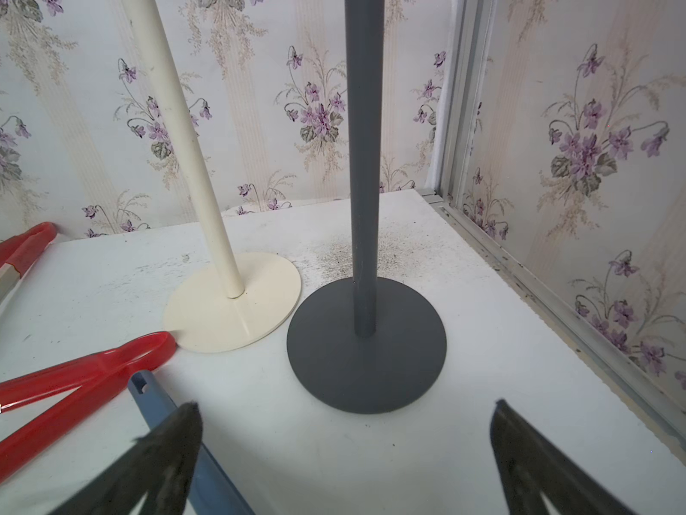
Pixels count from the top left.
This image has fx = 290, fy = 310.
Operator: Tell me how far into the scene the spot at pixel (648, 43) sits, measured from the camera.
1: 23.8 centimetres 2: 8.3 centimetres 3: 14.1 centimetres
Robot: 1
Operator: which is nearer, the spot at pixel (317, 92) or the spot at pixel (41, 341)
1: the spot at pixel (41, 341) 2: the spot at pixel (317, 92)
Robot: 1
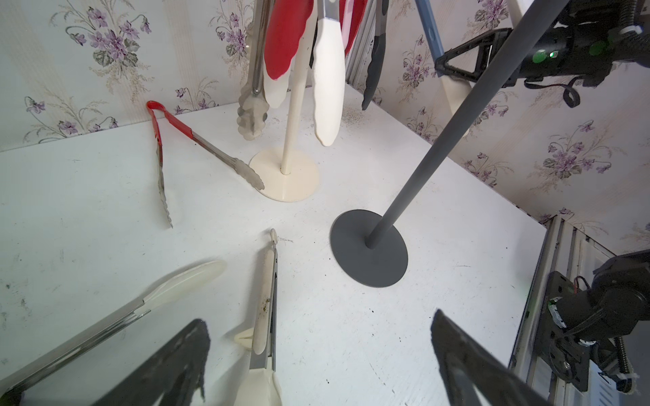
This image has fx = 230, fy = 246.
Operator: Tell me how far into the scene the spot at pixel (423, 356) sits, measured from the camera.
1: 6.5 centimetres 2: 30.8 centimetres 3: 18.3 centimetres 4: 10.9 centimetres
Robot: 2
Operator: which is nearer, the spot at pixel (172, 50) or the spot at pixel (82, 182)
1: the spot at pixel (172, 50) 2: the spot at pixel (82, 182)
Robot: 2
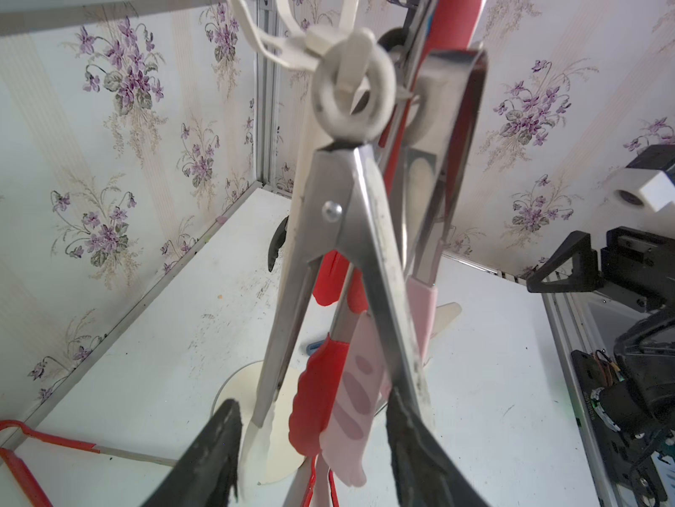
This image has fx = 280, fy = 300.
Operator: Tell me how far into the scene the spot at pixel (519, 416) sits, measured from the camera.
1: 83.3 centimetres 2: 46.7 centimetres 3: 148.5 centimetres
Robot: 2
Operator: which is nearer, the spot at pixel (514, 344) or the spot at pixel (66, 287)
1: the spot at pixel (66, 287) 2: the spot at pixel (514, 344)
Robot: 1
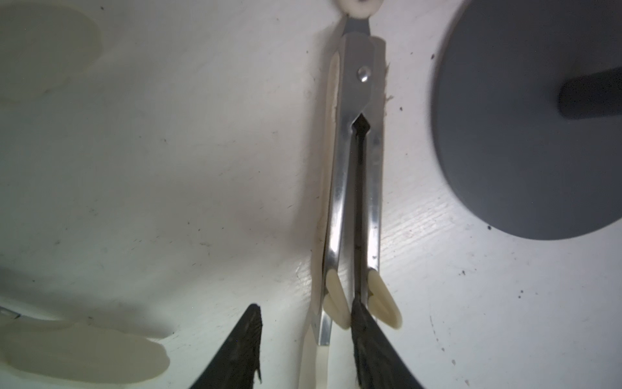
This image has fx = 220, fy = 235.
Operator: Tell me how far into the scene the spot at pixel (511, 203) sits, measured from the camera.
1: 12.0 centimetres 2: 24.0 centimetres
Robot: 1
Operator: which is nearer, the spot at pixel (211, 51) or the spot at pixel (562, 369)
1: the spot at pixel (562, 369) 2: the spot at pixel (211, 51)
Robot: 2
